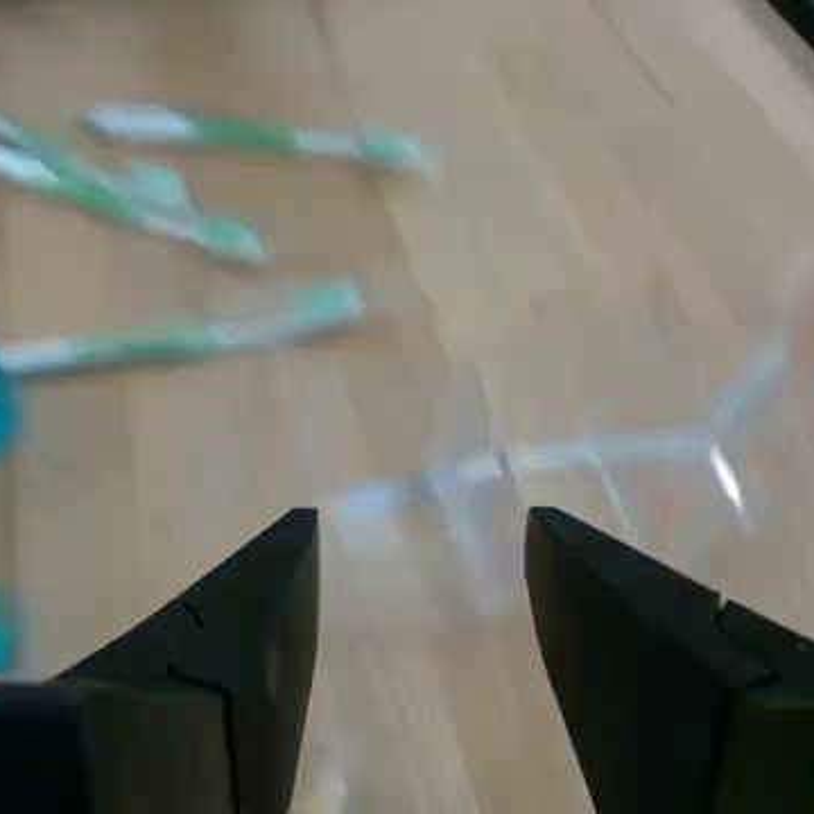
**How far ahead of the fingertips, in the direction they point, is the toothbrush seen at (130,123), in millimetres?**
Approx. 319 mm.

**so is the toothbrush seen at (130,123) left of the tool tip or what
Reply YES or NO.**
YES.

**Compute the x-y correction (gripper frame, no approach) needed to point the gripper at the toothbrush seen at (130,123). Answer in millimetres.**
130 mm to the left, then 63 mm up.

